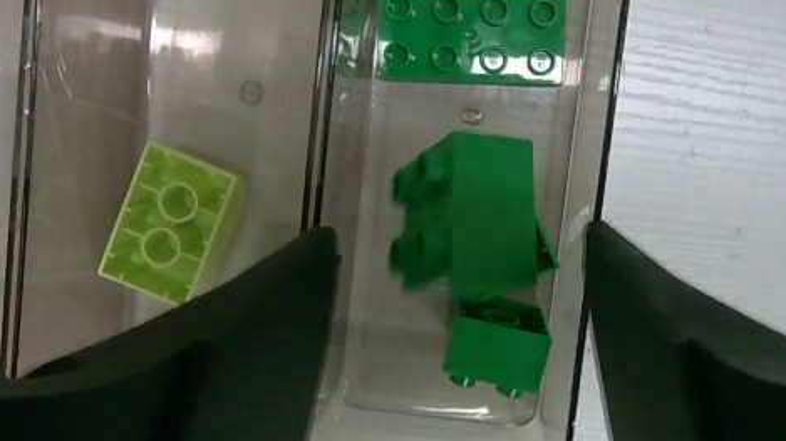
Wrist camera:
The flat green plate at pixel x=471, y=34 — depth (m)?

0.221 meters

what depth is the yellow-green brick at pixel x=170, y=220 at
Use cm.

21.4 centimeters

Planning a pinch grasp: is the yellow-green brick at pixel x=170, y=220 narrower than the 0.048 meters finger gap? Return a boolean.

True

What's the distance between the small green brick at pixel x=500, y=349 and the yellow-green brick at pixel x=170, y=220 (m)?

0.114 meters

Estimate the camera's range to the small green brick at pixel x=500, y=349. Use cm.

20.9 centimeters

